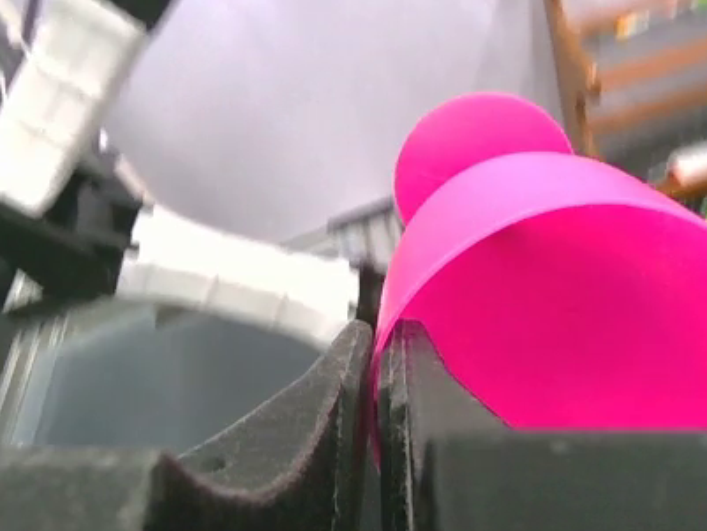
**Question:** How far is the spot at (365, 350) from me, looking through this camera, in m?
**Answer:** Approximately 0.132 meters.

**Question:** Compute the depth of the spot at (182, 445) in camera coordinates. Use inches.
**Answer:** Around 30.4 inches.

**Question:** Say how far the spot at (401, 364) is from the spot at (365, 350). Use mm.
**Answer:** I get 20 millimeters.

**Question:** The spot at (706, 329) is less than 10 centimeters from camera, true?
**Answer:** No.

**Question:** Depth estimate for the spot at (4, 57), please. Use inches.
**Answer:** Estimated at 28.7 inches.

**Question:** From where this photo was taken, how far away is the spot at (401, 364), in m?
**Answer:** Roughly 0.113 meters.

